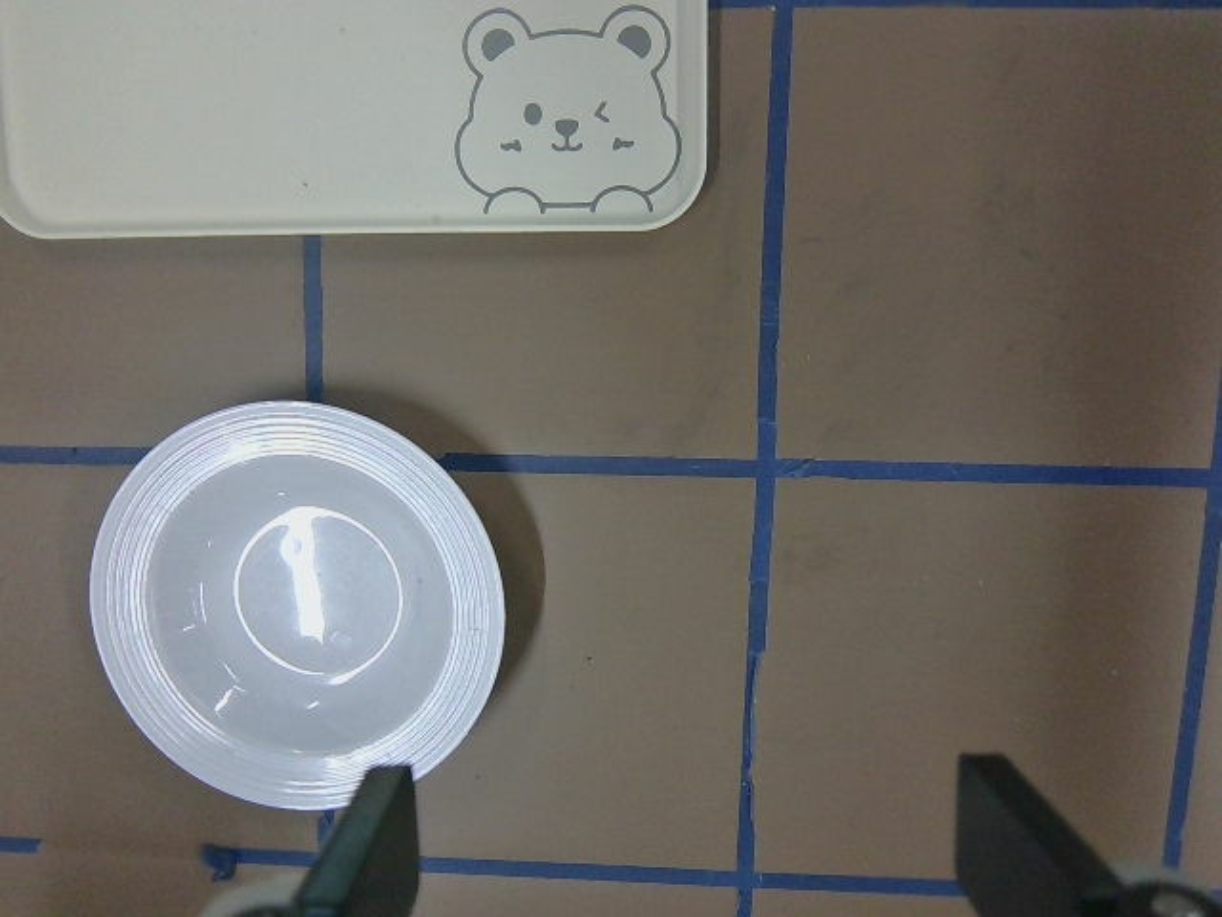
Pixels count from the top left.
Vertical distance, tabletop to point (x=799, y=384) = 0mm
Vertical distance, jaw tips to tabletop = 325mm
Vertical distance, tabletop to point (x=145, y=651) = 28mm
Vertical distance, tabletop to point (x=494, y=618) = 26mm
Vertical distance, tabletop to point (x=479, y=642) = 26mm
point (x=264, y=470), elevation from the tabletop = 21mm
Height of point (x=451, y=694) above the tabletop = 25mm
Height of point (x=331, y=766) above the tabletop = 23mm
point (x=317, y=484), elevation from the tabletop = 15mm
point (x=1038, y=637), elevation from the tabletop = 0mm
